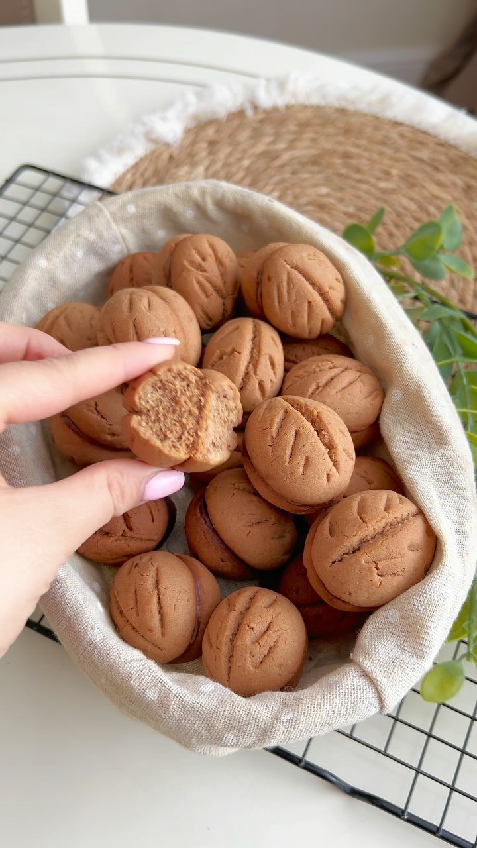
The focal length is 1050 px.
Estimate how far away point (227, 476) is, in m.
0.38
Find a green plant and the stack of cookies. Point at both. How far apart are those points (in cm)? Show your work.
Green plant: at (448, 361), depth ≈ 42.4 cm
Stack of cookies: at (242, 461), depth ≈ 38.8 cm
Gap in the image plane ≈ 9.2 cm
Depth gap = 42.4 − 38.8 = 3.6 cm
Total distance = √(gap in the image plane² + depth gap²) = √(9.2² + 3.6²) = 9.9 cm
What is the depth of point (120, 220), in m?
0.43
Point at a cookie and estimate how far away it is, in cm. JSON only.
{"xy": [368, 550], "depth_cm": 34.8}
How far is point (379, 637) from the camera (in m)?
0.35
